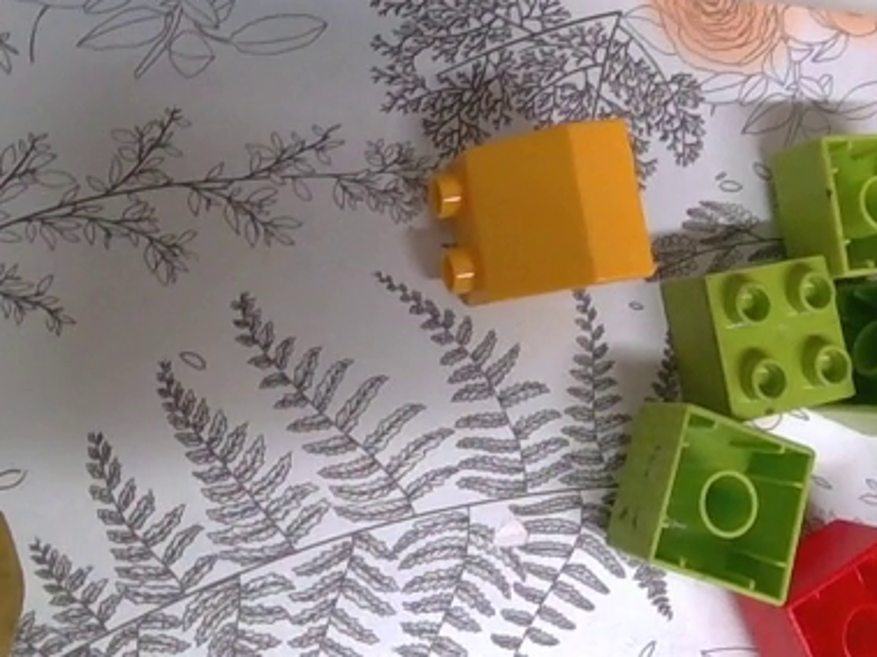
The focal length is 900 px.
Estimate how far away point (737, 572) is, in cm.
17.9
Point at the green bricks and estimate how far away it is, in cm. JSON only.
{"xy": [868, 202], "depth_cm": 20.9}
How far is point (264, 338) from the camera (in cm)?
18.1
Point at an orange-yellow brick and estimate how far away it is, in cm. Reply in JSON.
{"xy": [547, 211], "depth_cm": 17.4}
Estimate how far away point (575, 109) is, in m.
0.21
